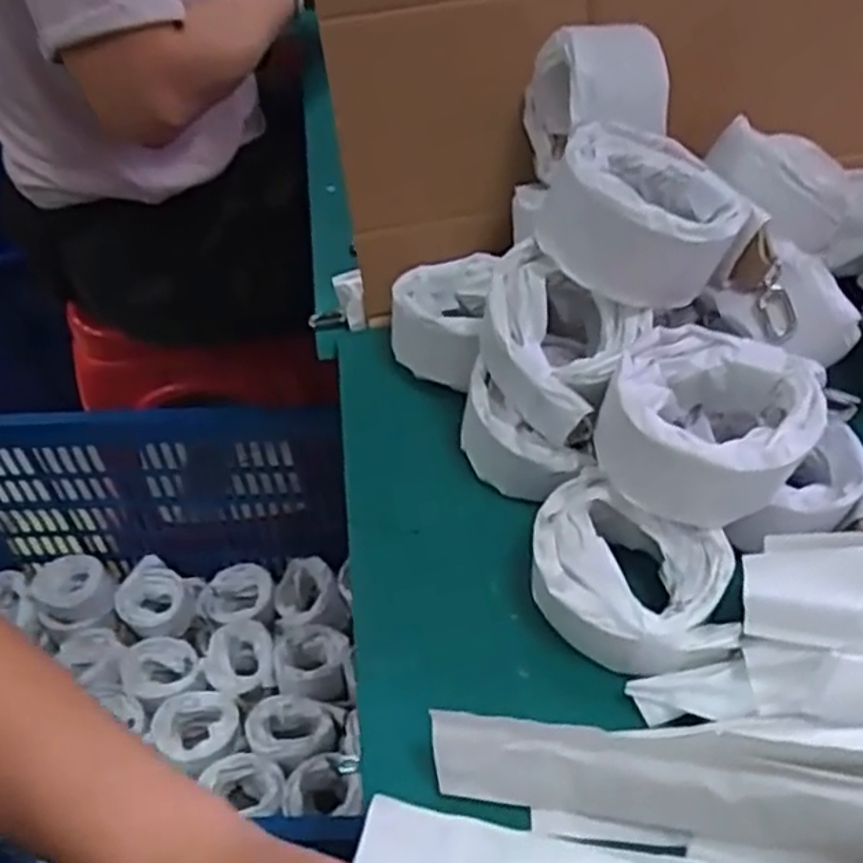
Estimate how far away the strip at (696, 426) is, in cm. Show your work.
Edge pixels: (594, 426), (825, 426)
Actual size: about 11.4 cm
Apparent size = 825 - 594 = 231 px
Focal length: about 860 px
Distance = focal length * actual size / apparent size = 860 * 11.4 / 231 = 42.4 cm
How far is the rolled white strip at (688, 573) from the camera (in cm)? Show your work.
Edge pixels: (531, 569), (735, 569)
Actual size: about 10.1 cm
Apparent size = 735 - 531 = 204 px
Distance = focal length * actual size / apparent size = 860 * 10.1 / 204 = 42.6 cm
